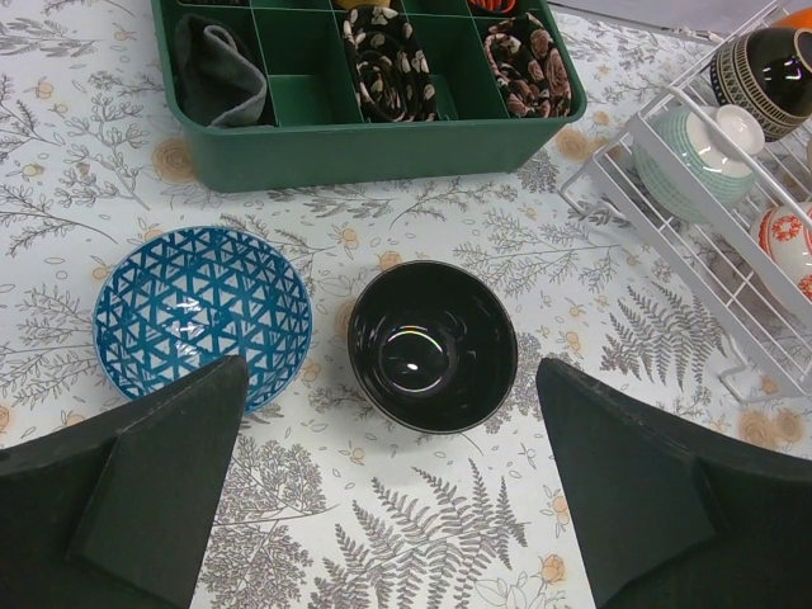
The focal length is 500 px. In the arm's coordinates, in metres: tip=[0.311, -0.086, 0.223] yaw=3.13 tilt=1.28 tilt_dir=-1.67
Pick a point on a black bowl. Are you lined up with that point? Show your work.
Black bowl: pixel (433, 336)
Going straight down, the gripper lands at: (304, 446)
Gap right in the image ≈ 0.084 m
Gap up in the image ≈ 0.078 m
Image right, in the arm's axes = (cos(yaw), sin(yaw)) = (cos(3.13), sin(3.13)) = (-1.000, 0.012)
Image up, in the arm's axes = (-sin(yaw), cos(yaw)) = (-0.012, -1.000)
Move = gap right · image right + gap up · image up = 0.084 · (-1.000, 0.012) + 0.078 · (-0.012, -1.000) = (-0.085, -0.077) m
Target = tip + move = (0.311, -0.086) + (-0.085, -0.077) = (0.226, -0.163) m
Distance to move = √((-0.085)² + (-0.077)²) = 0.115 m
Lined up (within 0.02 m)? 0.115 ≥ 0.02, so no
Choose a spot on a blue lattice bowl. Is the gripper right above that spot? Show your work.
Blue lattice bowl: pixel (201, 294)
Going straight down, the gripper lands at: (304, 446)
Gap right in the image ≈ -0.076 m
Gap up in the image ≈ 0.091 m
Image right, in the arm's axes = (cos(yaw), sin(yaw)) = (cos(3.13), sin(3.13)) = (-1.000, 0.012)
Image up, in the arm's axes = (-sin(yaw), cos(yaw)) = (-0.012, -1.000)
Move = gap right · image right + gap up · image up = -0.076 · (-1.000, 0.012) + 0.091 · (-0.012, -1.000) = (0.075, -0.092) m
Target = tip + move = (0.311, -0.086) + (0.075, -0.092) = (0.386, -0.178) m
Distance to move = √(0.075² + (-0.092)²) = 0.119 m
Lined up (within 0.02 m)? 0.119 ≥ 0.02, so no
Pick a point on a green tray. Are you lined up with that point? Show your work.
Green tray: pixel (314, 138)
Going straight down, the gripper lands at: (304, 446)
Gap right in the image ≈ -0.018 m (measured in the arm's xy plane; from this camera angle, the point appears right of the landing spot)
Gap up in the image ≈ 0.183 m
Image right, in the arm's axes = (cos(yaw), sin(yaw)) = (cos(3.13), sin(3.13)) = (-1.000, 0.012)
Image up, in the arm's axes = (-sin(yaw), cos(yaw)) = (-0.012, -1.000)
Move = gap right · image right + gap up · image up = -0.018 · (-1.000, 0.012) + 0.183 · (-0.012, -1.000) = (0.016, -0.183) m
Target = tip + move = (0.311, -0.086) + (0.016, -0.183) = (0.327, -0.269) m
Distance to move = √(0.016² + (-0.183)²) = 0.184 m
Lined up (within 0.02 m)? 0.184 ≥ 0.02, so no
